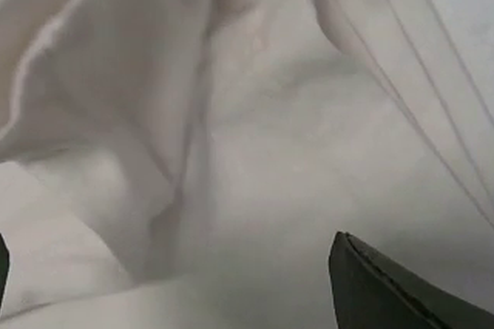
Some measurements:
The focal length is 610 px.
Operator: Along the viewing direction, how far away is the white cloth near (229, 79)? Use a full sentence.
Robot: The white cloth appears at a camera distance of 20.1 cm.
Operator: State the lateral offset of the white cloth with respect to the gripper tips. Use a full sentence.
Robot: The side offset from the fingertips to the white cloth works out to 1.8 cm to the right.
